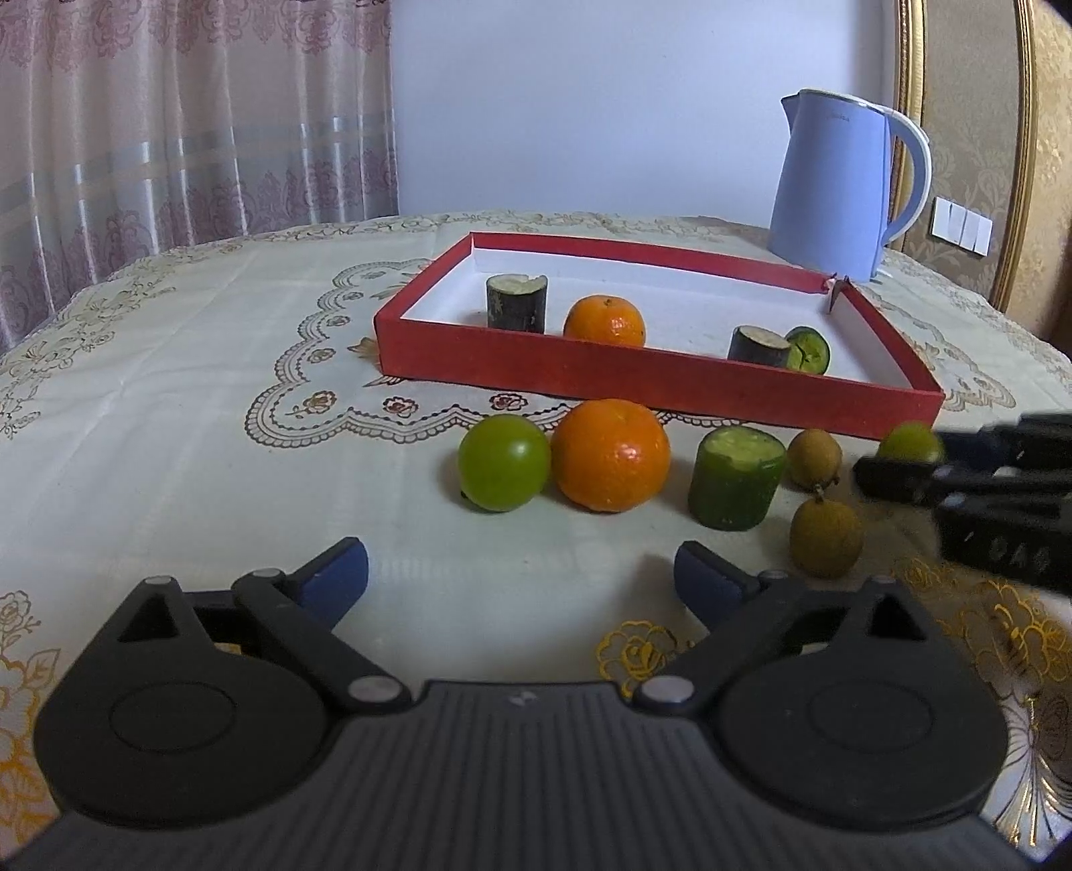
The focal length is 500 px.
The orange near x=608, y=449 lies at roughly 16.9 centimetres from the camera.
The orange near x=608, y=449 measures 4.2 centimetres across.
The straight-line distance between the shallow red box lid near x=694, y=297 and the orange near x=608, y=449 is 24.9 centimetres.
For the green fruit near x=504, y=457, the width is 3.2 centimetres.
Measured from the camera, the shallow red box lid is 36.8 centimetres away.
